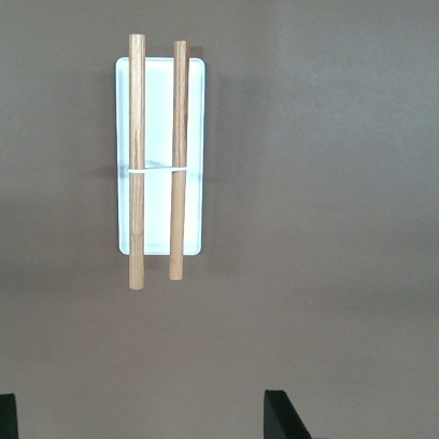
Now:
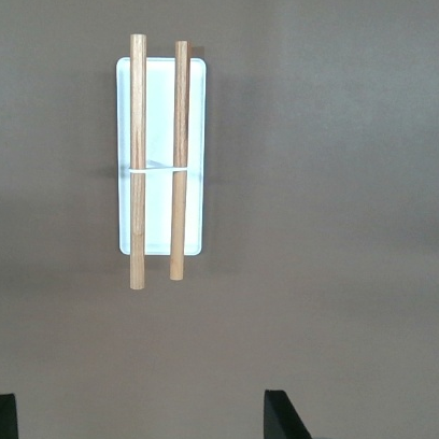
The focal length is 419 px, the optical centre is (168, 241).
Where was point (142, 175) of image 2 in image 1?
[141, 175]
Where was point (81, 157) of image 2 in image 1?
[80, 157]
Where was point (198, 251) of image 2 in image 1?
[197, 251]
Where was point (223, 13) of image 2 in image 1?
[222, 13]
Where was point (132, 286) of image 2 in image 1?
[132, 286]
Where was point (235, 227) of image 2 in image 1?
[234, 227]
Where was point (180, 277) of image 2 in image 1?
[179, 277]
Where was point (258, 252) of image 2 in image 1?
[258, 252]
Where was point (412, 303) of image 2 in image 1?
[412, 303]
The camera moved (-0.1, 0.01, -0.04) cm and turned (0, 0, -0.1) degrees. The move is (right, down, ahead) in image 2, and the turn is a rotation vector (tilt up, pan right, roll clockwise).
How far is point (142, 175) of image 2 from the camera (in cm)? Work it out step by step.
Match in image 1: (141, 175)
Lens distortion: small
With the camera's turn undone = (141, 175) rotated by (0, 0, 0.1) degrees = (141, 175)
Parallax in x = 141 − 142 = -1 px, too small to triangulate
Estimated depth ≈ 40.1 cm
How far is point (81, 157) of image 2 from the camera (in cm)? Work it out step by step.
Match in image 1: (80, 157)
Lens distortion: small
With the camera's turn undone = (80, 157) rotated by (0, 0, 0.1) degrees = (80, 157)
Parallax in x = 80 − 81 = -1 px, too small to triangulate
Estimated depth ≈ 51.8 cm
